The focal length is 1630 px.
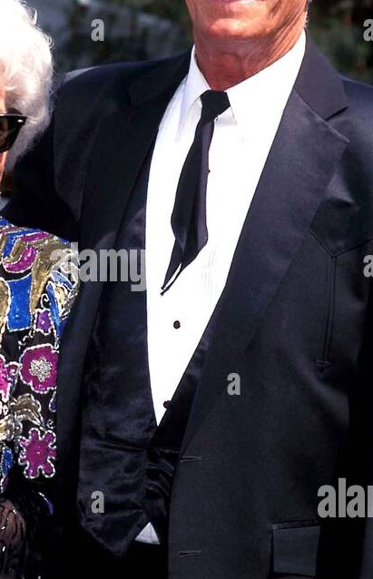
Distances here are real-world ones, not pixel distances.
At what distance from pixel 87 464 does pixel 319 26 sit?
9.31m

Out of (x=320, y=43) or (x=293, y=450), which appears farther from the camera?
(x=320, y=43)

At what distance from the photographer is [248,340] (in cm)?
277

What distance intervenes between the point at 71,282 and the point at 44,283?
0.05m

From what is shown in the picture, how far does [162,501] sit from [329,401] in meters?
0.33

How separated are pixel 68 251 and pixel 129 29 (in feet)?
31.6

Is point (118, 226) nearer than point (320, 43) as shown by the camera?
Yes

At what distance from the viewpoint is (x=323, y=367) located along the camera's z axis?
281 cm

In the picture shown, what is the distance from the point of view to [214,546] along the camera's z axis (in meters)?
2.76

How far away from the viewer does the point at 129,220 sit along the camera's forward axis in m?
2.97

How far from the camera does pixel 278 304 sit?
280 centimetres

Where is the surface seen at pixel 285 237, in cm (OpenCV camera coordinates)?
(17, -9, 283)

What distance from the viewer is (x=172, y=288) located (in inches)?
113

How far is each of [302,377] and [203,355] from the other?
0.57 ft

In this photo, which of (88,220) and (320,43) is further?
(320,43)

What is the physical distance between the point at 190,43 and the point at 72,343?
9125mm

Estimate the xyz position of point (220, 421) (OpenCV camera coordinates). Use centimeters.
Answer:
(6, 22, 276)

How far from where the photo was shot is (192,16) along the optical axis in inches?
119

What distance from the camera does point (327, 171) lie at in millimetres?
2886

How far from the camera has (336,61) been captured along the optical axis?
461 inches

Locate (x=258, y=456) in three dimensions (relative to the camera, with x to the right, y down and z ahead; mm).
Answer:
(122, 286, 2779)
